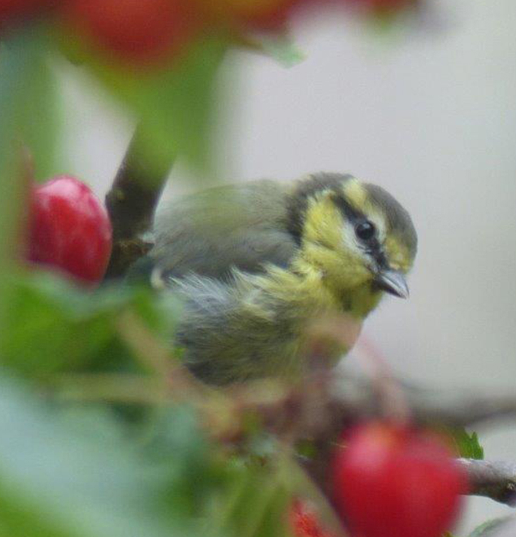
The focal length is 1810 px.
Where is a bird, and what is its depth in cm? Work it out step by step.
Pixel: (276, 269)
Edge pixels: (181, 300), (411, 221)
Size in pixels = √((411 − 181)² + (300 − 221)²) = 243 px
True size ≈ 4.5 cm
Distance = focal length × true size / size in pixels = 1810 × 4.5 / 243 = 33.5 cm
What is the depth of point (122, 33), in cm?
14.0
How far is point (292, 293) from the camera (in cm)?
33.8
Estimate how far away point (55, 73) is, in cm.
14.2
